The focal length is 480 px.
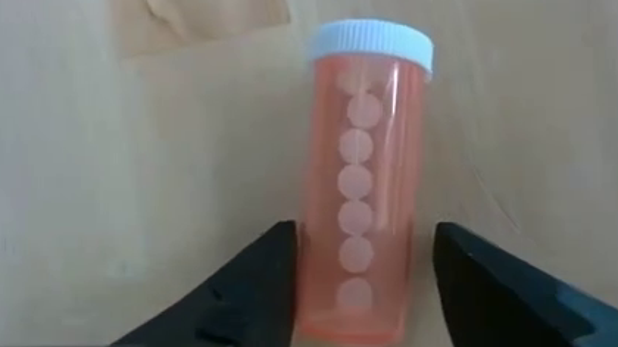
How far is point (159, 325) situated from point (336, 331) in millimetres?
39

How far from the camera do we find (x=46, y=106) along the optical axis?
0.367 ft

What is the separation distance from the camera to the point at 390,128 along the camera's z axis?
0.09 m

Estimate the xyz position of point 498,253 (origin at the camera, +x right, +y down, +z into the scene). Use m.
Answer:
(0.035, 0.015, 0.087)

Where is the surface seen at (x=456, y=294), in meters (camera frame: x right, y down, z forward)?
(0.030, 0.025, 0.095)

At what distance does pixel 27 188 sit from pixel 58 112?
19 mm

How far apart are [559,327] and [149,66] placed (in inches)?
3.87

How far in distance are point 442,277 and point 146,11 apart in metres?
0.09

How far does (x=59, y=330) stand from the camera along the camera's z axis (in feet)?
0.34

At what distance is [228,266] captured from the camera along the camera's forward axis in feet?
0.27

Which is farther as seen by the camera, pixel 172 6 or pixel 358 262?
pixel 172 6

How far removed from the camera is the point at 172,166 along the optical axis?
10.9cm

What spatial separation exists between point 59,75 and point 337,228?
2.95 inches

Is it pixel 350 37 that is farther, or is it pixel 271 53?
pixel 271 53

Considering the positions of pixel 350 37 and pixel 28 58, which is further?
pixel 28 58

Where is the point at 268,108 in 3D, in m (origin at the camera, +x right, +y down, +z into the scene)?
(-0.009, -0.015, 0.111)

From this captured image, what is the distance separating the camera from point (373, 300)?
0.09m

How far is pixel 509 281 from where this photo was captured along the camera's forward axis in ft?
0.25

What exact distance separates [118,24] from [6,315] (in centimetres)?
7.0

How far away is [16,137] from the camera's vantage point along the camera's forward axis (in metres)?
0.11

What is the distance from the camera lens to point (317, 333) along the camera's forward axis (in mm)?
93
